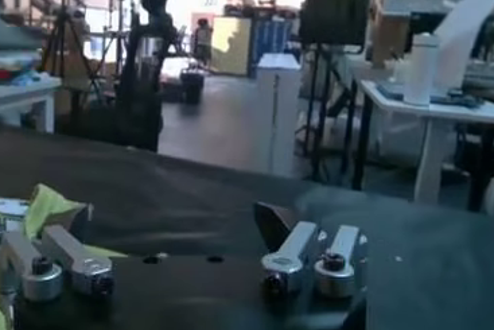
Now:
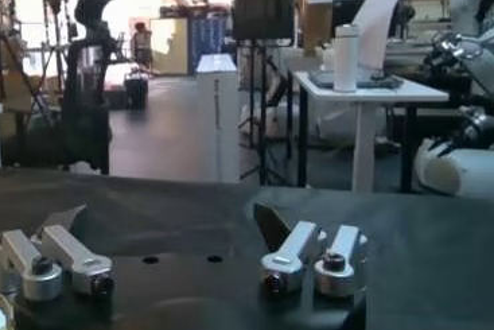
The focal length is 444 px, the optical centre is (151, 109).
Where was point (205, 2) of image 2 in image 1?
[272, 3]
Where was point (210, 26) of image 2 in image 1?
[274, 29]
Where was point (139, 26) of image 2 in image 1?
[201, 21]
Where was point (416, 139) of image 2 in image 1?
[489, 170]
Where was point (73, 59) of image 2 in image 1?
[133, 47]
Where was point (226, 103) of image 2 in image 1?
[286, 101]
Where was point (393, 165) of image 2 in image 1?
[461, 193]
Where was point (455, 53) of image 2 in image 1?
out of view
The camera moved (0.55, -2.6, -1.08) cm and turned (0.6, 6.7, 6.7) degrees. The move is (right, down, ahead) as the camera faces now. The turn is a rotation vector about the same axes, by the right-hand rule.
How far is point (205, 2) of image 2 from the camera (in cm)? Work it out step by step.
Match in image 1: (272, 3)
Lens distortion: small
Corrected for the turn = (272, 3) rotated by (-0.6, -6.7, -6.7) degrees = (205, 0)
Shift in y = 0 - 2 = -2 px, too small to triangulate
Depth ~ 677.1 cm
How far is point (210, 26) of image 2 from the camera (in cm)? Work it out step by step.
Match in image 1: (274, 29)
Lens distortion: small
Corrected for the turn = (274, 29) rotated by (-0.6, -6.7, -6.7) degrees = (210, 25)
Shift in y = 25 - 26 = -1 px, too small to triangulate
Depth ~ 678.7 cm
